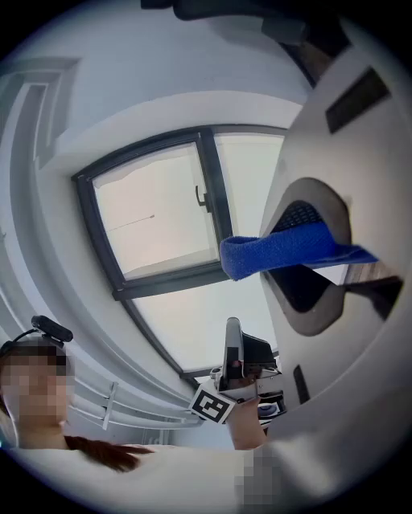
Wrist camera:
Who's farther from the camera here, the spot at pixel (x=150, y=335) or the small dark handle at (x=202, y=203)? The spot at pixel (x=150, y=335).
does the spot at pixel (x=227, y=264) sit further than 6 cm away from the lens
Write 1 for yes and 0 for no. 1
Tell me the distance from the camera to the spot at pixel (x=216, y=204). 65.2 cm.
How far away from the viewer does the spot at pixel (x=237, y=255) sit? 8.4 cm.
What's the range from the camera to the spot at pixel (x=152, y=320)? 95.2 cm.
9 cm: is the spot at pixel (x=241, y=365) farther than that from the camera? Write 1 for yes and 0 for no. 1
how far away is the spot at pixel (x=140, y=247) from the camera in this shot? 77.4 cm.
